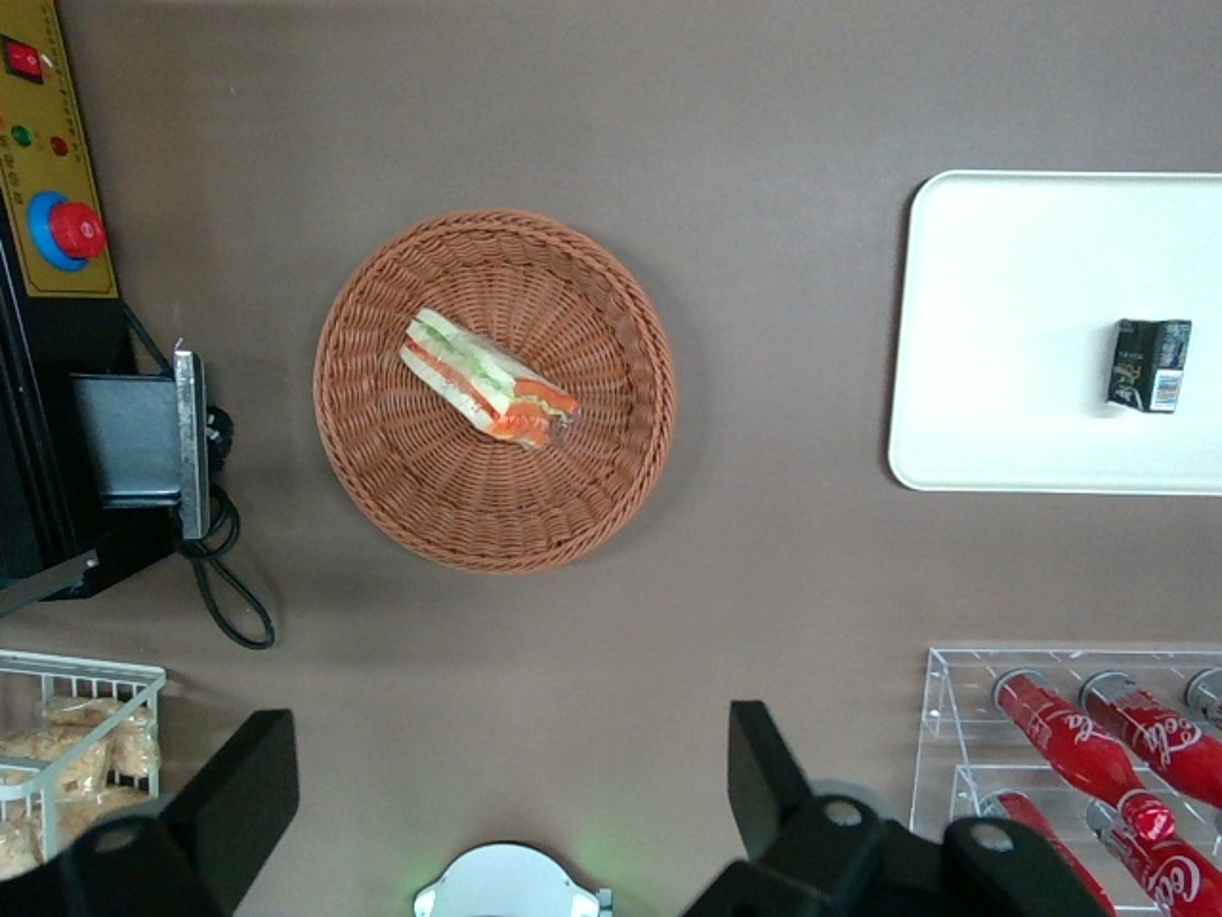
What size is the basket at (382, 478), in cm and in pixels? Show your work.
True size ≈ 29.6 cm
Edge pixels: (314, 391), (676, 391)
Apparent size = 676 - 314 = 362 px
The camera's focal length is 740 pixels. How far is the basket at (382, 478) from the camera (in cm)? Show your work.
Depth = focal length × true size / apparent size = 740 × 29.6 / 362 = 60.5 cm
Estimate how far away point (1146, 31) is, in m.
0.576
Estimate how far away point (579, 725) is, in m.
0.718
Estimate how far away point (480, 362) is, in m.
0.547
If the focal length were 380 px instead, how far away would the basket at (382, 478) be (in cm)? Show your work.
Depth = focal length × true size / apparent size = 380 × 29.6 / 362 = 31.1 cm
